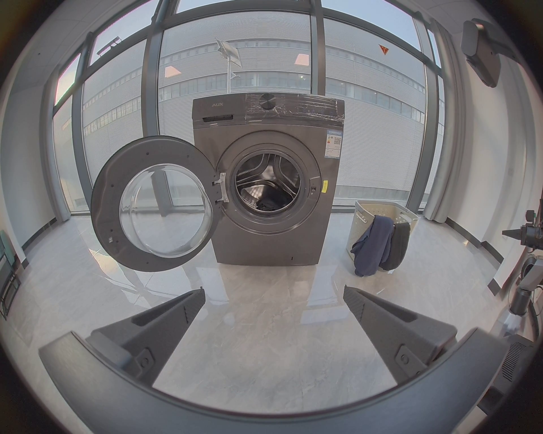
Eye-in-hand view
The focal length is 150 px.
Compared with the spot at pixel <198, 168>, is the spot at pixel <362, 122> closer to the camera? (yes/no) Answer: no
Tell me the distance between the camera and the spot at pixel <396, 250>. [millimeters] A rough figure will do. Don't use digits. Answer: six hundred fifty-three millimetres
Give me the direct distance from the spot at pixel <198, 122> to the spot at pixel <178, 114>. [millimeters] A rough figure will do. Don't use digits. Answer: nine hundred eighty-six millimetres
Please compare the spot at pixel <316, 253> and the spot at pixel <290, 96> and say which is nearer to the camera. Answer: the spot at pixel <290, 96>
Okay, the spot at pixel <198, 122> versus the spot at pixel <178, 114>: which one's closer to the camera? Answer: the spot at pixel <198, 122>
Please give distance of the spot at pixel <316, 253> from the spot at pixel <198, 168>. [millimeters] A rough figure will do. Don't use digits. Answer: six hundred ninety-eight millimetres
How far is the spot at pixel <362, 122> to the spot at pixel <290, 96> (millimeters)? A rough figure will do. Don't use digits. Answer: one thousand one hundred fifty-seven millimetres
